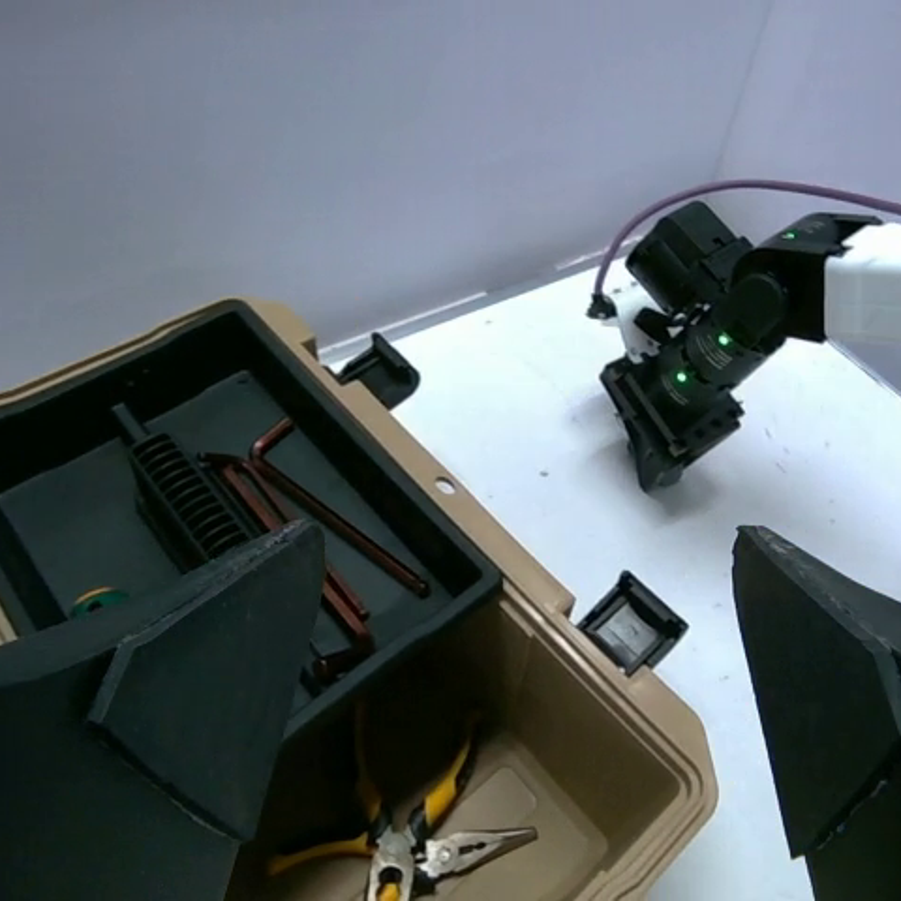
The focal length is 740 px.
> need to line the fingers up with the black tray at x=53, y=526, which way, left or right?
left
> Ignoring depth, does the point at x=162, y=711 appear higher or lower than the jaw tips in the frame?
lower
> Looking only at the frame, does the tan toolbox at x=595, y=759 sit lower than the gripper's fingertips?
yes
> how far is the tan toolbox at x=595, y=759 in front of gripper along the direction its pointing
2.0 inches
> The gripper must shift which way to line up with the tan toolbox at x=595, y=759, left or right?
right
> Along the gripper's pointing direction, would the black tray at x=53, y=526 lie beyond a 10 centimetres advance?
yes
